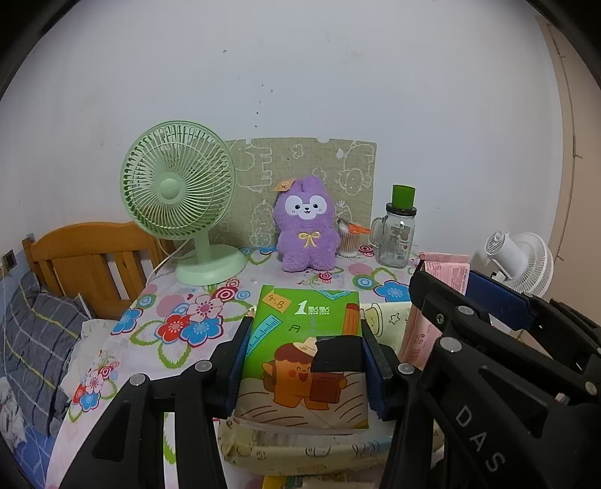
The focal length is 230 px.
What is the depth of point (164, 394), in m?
0.061
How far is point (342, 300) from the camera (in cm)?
11.2
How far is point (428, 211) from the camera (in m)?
0.600
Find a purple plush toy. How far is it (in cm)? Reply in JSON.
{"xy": [303, 213], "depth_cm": 48.0}
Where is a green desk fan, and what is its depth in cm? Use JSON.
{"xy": [178, 173], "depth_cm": 30.5}
